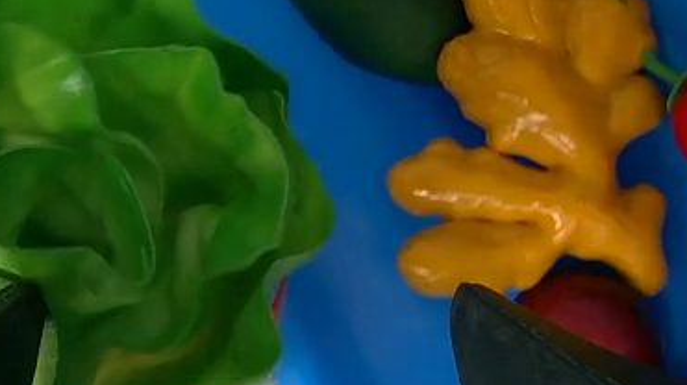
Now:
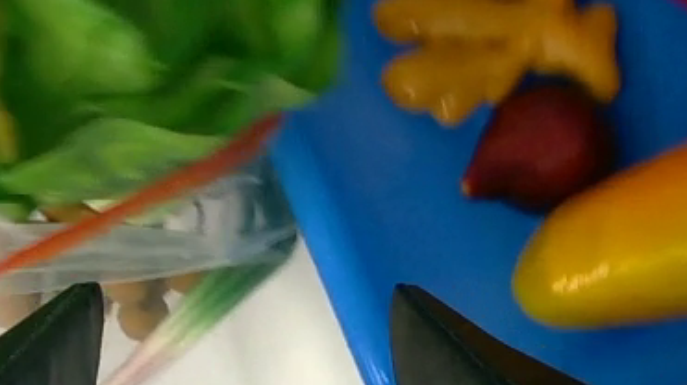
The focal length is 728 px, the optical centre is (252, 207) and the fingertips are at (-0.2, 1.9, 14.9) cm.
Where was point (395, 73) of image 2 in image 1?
[413, 250]
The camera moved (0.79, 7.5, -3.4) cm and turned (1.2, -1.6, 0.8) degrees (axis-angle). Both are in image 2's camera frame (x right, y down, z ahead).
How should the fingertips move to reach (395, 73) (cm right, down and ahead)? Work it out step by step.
In image 1: (413, 250)
Lens distortion: small
With the camera's turn undone = (413, 250) rotated by (-1.2, 1.6, -0.8) degrees = (435, 263)
Parallax in y = 263 - 73 = 190 px
Pixels from centre = 263 - 207 = 56 px
Depth = (focal length * move down - pixels from centre * move ahead) / parallax = (728 * 7.5 - 56 * (-3.4)) / 190 = (5460 - (-190.4)) / 190 = 5650.4 / 190 = 29.7 cm
Right of the camera = (x - centre x) * depth / focal length = (395 - 252) * 29.7 / 728 = 5.8 cm
Down from the camera = (y - centre y) * depth / focal length = (73 - 207) * 29.7 / 728 = -5.5 cm
Offset = (right, down, depth) - fingertips = (5.8, -5.5, 29.7) - (-0.2, 1.9, 14.9) = (6.0, -7.4, 14.8) cm
Between the fingers? no
